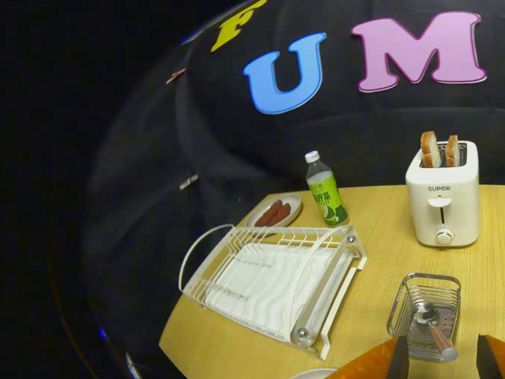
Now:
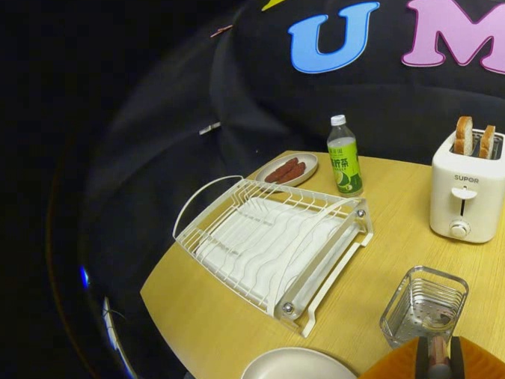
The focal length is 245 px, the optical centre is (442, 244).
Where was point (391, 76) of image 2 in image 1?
[352, 105]
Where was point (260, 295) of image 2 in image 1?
[274, 329]
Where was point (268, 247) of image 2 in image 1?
[273, 284]
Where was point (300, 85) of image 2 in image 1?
[267, 127]
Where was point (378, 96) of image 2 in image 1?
[342, 127]
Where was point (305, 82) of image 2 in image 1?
[271, 124]
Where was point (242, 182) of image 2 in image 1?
[233, 230]
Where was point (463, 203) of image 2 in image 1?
[442, 211]
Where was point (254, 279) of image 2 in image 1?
[265, 316]
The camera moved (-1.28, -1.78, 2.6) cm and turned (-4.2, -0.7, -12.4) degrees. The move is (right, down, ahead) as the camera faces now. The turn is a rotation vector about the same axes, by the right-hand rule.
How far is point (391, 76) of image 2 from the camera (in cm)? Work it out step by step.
Match in image 1: (352, 105)
Lens distortion: too large to triangulate
Depth by eye ~ 50.2 cm
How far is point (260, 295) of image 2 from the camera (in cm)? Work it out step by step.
Match in image 1: (274, 329)
Lens distortion: too large to triangulate
Depth by eye ~ 30.1 cm
